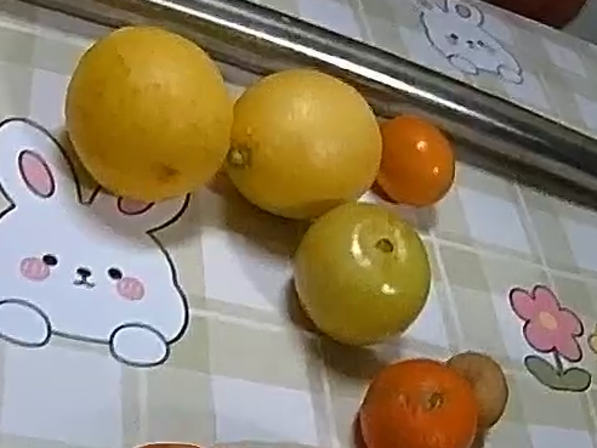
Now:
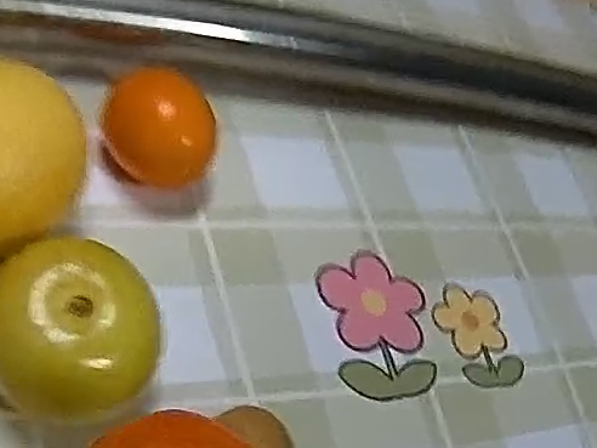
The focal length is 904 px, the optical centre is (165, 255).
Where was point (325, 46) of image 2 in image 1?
[522, 132]
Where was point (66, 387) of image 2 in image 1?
[367, 305]
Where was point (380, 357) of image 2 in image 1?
[552, 359]
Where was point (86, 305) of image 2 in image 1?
[389, 246]
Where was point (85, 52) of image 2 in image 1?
hidden
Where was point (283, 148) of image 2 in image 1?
[486, 202]
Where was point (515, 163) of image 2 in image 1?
out of view
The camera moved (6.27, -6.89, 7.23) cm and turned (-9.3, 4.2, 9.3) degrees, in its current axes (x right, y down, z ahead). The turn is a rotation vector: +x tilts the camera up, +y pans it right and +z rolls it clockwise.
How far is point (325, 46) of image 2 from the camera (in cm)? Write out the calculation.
Same point in image 1: (522, 132)
Lens distortion: too large to triangulate
Depth by eye ≈ 31.1 cm
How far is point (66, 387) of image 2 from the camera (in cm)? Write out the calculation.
Same point in image 1: (367, 305)
Lens distortion: small
With the camera's turn undone = (367, 305) rotated by (9.3, -4.2, -9.3) degrees = (293, 131)
Disparity in y = 131 − 387 = -256 px
Pixels from centre = 131 − 255 = -124 px
Depth = (focal length × move down − pixels from centre × move ahead) ÷ disparity = (904 × (-6.89) − (-124) × 7.23) ÷ (-256) = (-6228.56 − (-896.52)) ÷ (-256) = -5332.04 ÷ (-256) = 20.8 cm
